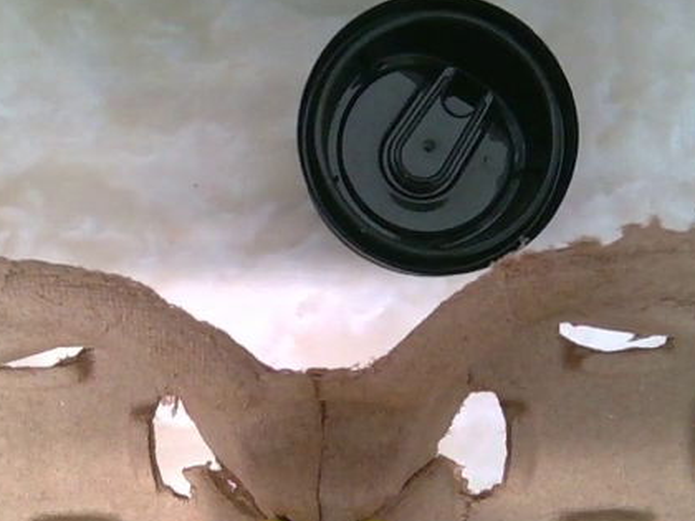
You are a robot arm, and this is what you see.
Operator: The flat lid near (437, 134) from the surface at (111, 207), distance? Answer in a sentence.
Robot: The actual distance between the flat lid near (437, 134) and the surface at (111, 207) is close to 123 millimeters.
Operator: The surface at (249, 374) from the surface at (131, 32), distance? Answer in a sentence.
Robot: The actual distance between the surface at (249, 374) and the surface at (131, 32) is close to 200 millimeters.
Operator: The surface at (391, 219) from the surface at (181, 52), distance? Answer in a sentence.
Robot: The actual distance between the surface at (391, 219) and the surface at (181, 52) is close to 101 millimeters.
